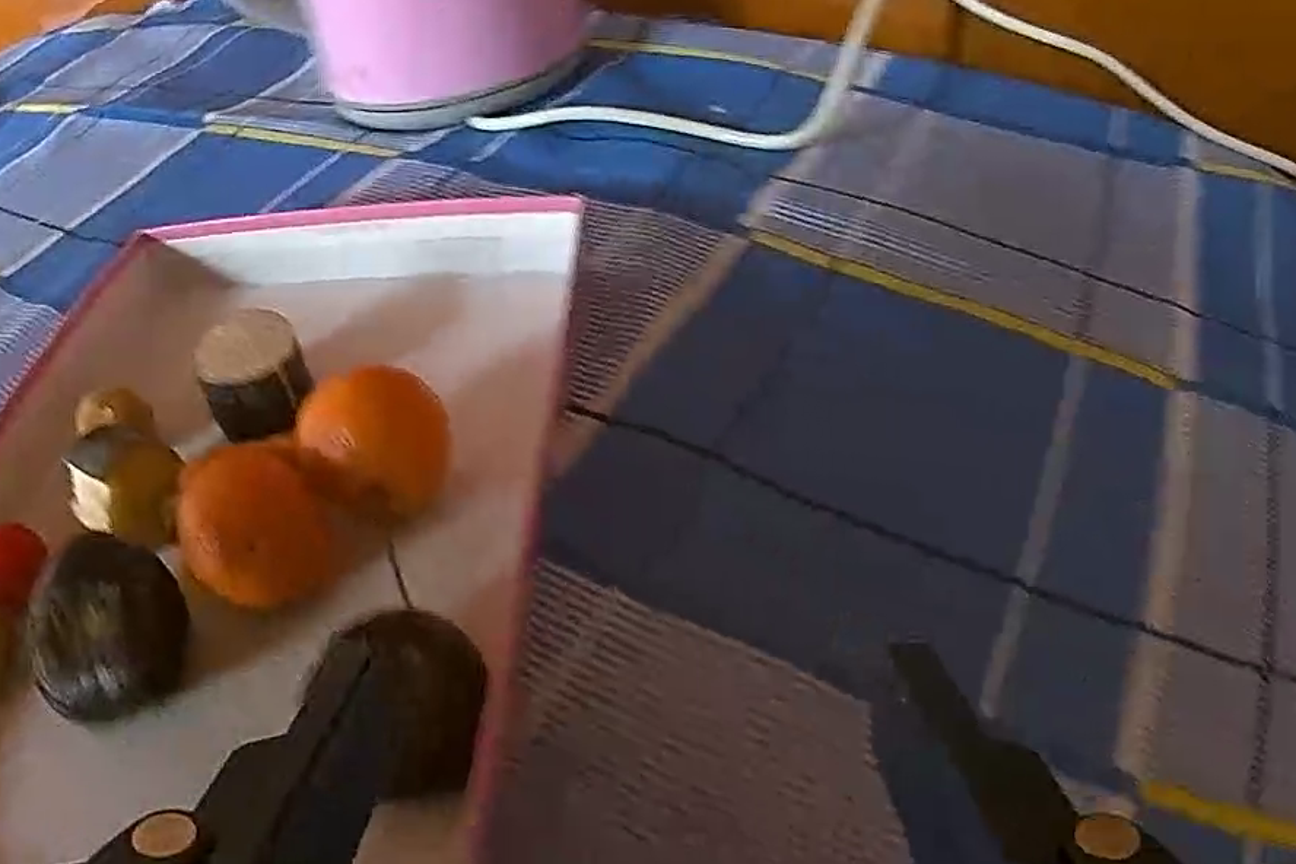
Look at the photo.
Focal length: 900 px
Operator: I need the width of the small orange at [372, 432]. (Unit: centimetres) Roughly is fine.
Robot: 4 cm
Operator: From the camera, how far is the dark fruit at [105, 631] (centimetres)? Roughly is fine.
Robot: 18 cm
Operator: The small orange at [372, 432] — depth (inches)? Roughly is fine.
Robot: 9 in
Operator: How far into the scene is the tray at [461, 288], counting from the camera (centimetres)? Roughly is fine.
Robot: 31 cm
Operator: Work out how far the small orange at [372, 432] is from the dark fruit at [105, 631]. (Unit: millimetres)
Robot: 84 mm
